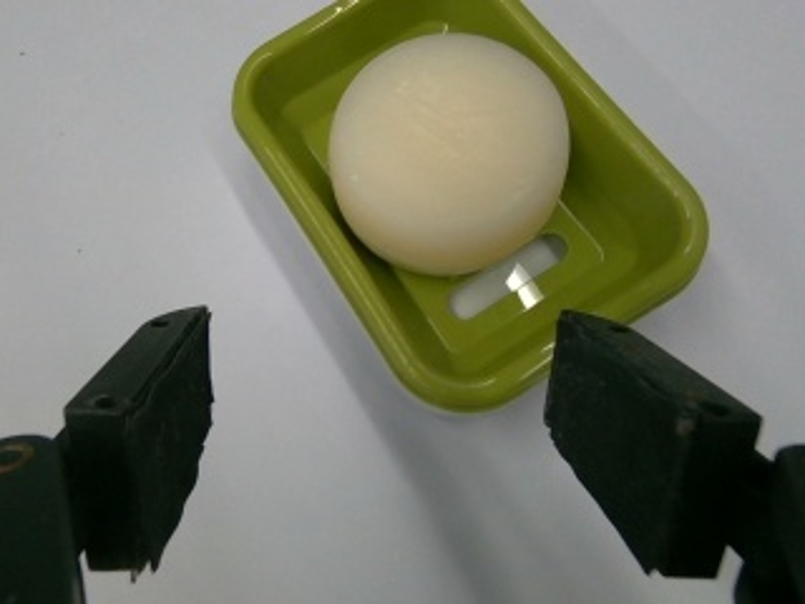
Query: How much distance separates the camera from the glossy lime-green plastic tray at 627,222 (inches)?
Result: 6.5
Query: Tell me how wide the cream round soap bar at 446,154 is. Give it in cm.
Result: 6.4
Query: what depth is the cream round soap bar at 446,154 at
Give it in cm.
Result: 14.4
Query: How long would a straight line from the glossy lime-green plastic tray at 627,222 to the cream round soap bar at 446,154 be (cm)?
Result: 6.5
